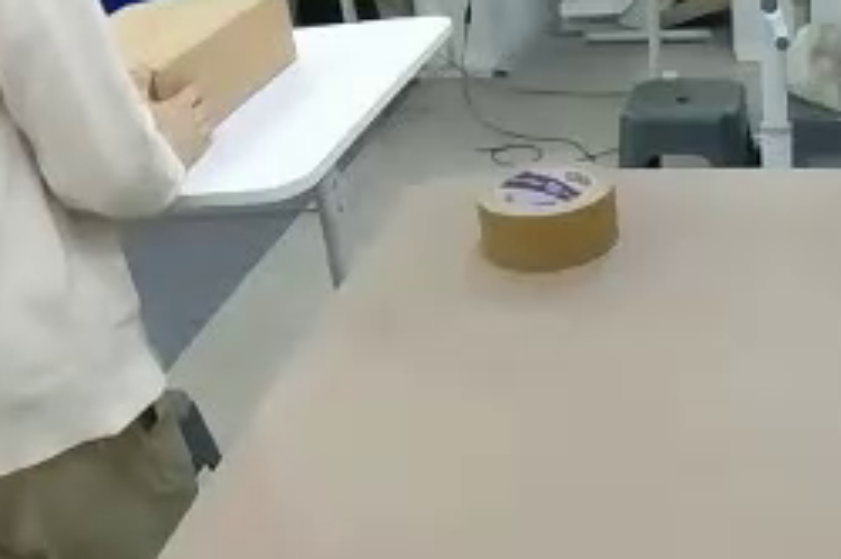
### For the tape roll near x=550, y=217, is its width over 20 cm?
No.

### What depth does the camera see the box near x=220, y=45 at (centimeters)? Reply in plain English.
Close to 131.1 cm.

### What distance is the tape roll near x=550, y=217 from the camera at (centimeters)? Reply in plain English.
It's roughly 91.6 cm from the lens.

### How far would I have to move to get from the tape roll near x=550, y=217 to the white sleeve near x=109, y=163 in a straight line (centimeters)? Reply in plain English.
Best guess: 35.2 cm.

